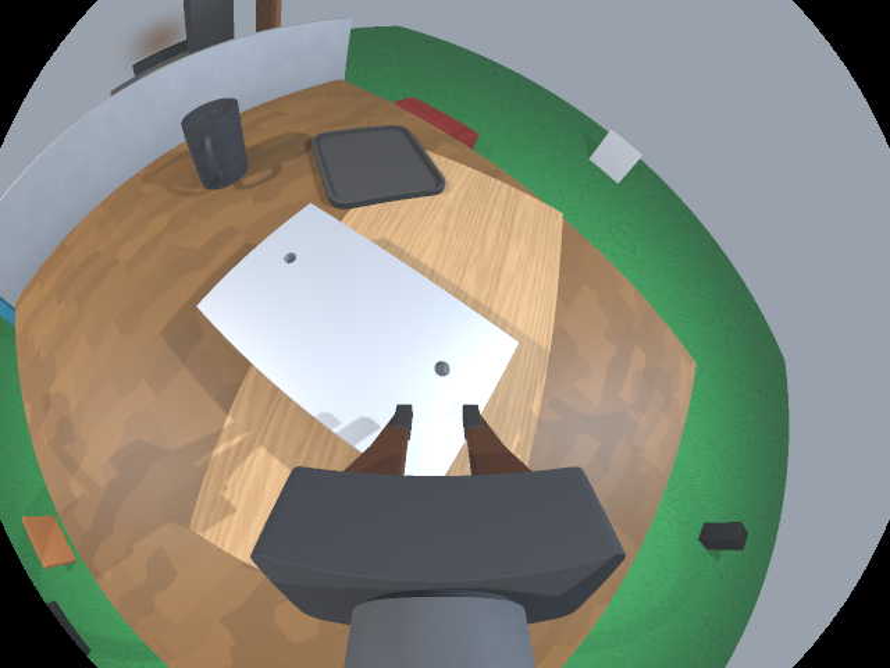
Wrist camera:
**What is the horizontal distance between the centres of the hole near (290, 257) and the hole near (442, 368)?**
around 14.6 centimetres

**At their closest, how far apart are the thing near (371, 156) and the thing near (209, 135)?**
around 10.3 centimetres

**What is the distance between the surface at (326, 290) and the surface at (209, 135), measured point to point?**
around 27.9 centimetres

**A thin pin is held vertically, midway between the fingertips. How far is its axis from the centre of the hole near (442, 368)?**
around 3.9 centimetres

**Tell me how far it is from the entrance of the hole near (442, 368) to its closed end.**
around 0.9 centimetres

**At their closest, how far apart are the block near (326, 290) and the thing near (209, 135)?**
around 17.8 centimetres

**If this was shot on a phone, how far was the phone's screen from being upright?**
around 62°

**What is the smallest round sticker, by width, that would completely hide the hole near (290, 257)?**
around 1.1 centimetres

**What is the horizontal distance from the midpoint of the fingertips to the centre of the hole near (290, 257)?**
around 15.9 centimetres

